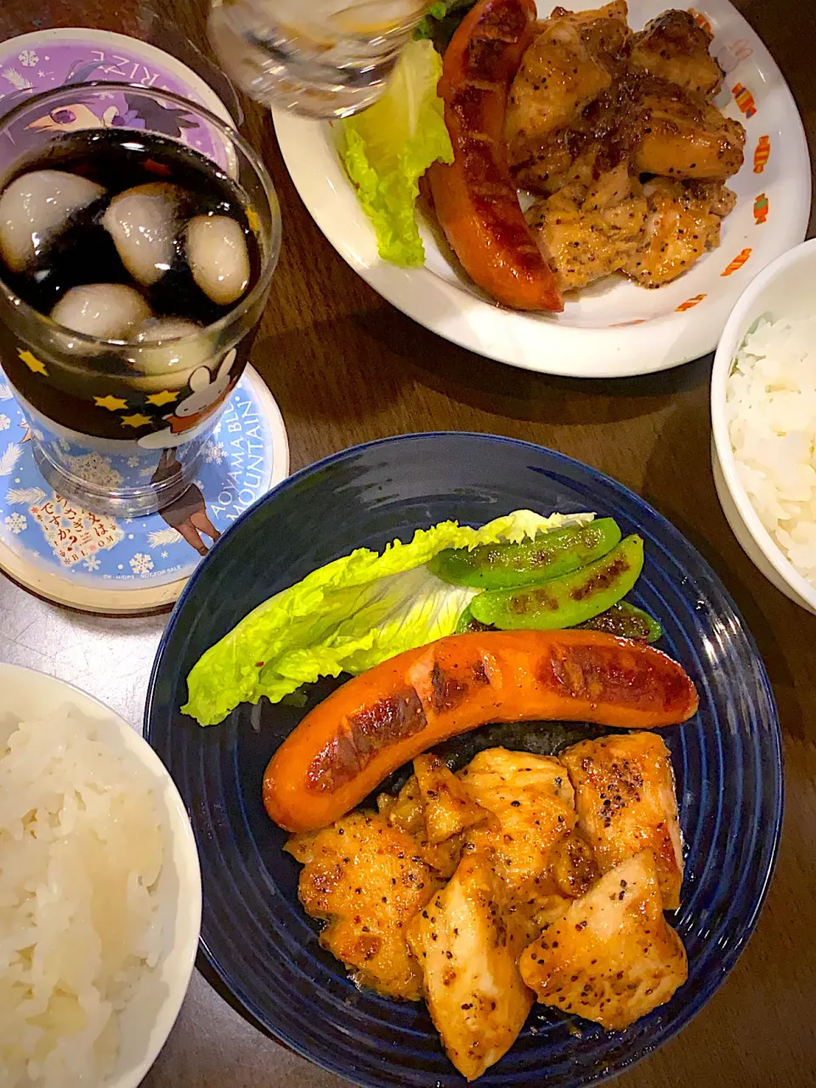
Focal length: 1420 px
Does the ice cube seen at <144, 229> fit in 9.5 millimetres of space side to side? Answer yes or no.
no
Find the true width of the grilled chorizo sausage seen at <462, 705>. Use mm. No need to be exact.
Around 30 millimetres, I'd say.
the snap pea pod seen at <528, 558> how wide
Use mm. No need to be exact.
About 15 millimetres across.
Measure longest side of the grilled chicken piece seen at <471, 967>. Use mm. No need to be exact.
That's around 66 millimetres.
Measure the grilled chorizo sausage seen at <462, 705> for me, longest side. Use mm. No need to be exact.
Around 134 millimetres, longest side.
